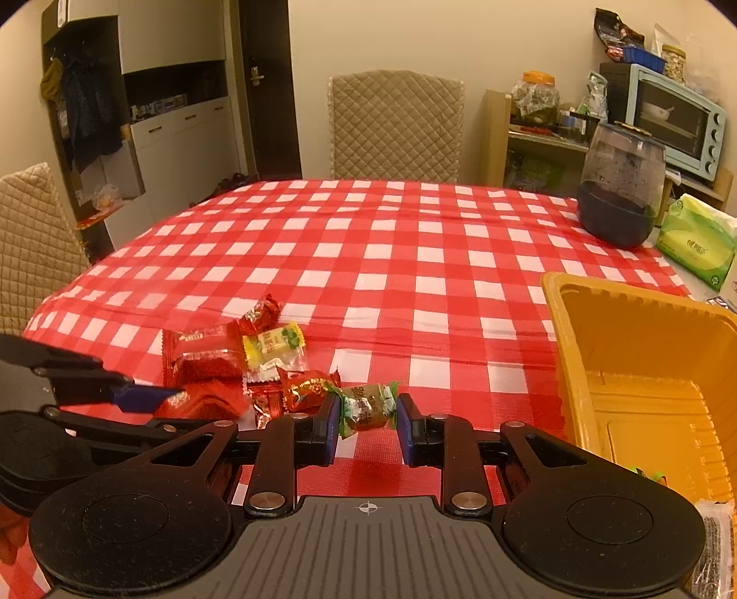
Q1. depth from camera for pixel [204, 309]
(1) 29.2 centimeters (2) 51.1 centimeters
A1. 1

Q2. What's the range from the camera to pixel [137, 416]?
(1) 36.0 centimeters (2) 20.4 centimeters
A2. 2

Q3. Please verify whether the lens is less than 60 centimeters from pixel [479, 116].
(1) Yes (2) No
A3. 2

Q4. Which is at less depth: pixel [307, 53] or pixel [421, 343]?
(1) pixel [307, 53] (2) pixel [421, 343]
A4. 2

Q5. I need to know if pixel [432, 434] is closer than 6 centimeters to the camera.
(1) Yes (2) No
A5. 2

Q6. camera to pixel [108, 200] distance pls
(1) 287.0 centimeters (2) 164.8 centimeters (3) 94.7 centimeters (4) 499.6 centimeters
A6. 2

